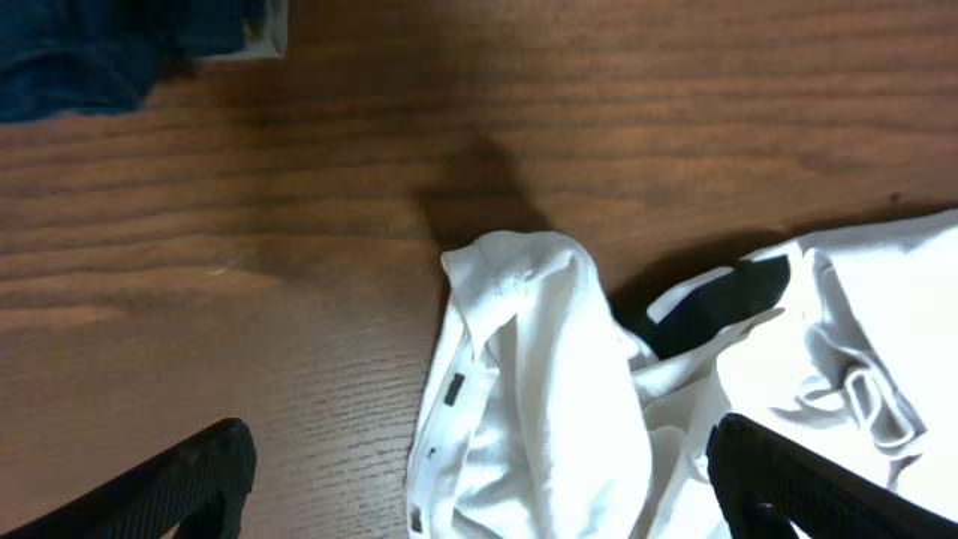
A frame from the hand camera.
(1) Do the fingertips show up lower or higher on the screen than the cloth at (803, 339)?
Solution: Lower.
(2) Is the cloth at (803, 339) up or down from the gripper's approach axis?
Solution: Down.
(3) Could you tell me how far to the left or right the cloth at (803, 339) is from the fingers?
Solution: 14.3 cm right.
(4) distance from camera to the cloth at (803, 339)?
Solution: 21.4 cm.
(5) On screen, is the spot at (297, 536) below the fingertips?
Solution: Yes.
